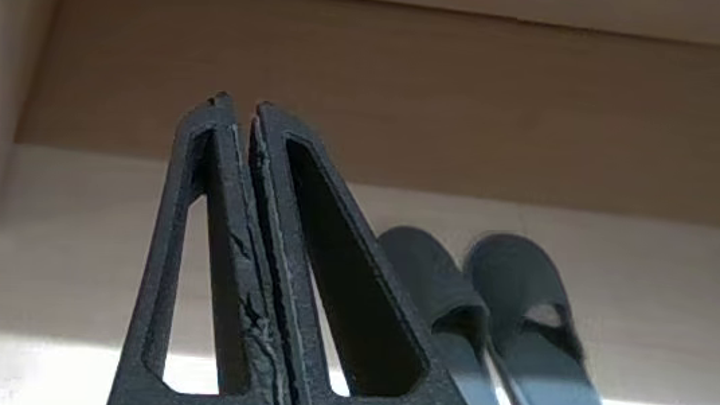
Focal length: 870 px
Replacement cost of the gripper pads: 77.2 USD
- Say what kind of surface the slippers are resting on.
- A light wood-like surface
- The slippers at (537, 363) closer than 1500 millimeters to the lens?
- Yes.
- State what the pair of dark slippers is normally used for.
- Wearing on the feet
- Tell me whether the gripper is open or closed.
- The gripper is closed, or very nearly so.
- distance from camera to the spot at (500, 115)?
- 1222 millimeters.
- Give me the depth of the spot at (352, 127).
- 1131 millimeters.
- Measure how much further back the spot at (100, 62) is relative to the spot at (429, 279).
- 167 millimeters.
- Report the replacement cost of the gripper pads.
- The replacement cost of the gripper pads is 77.2 USD.
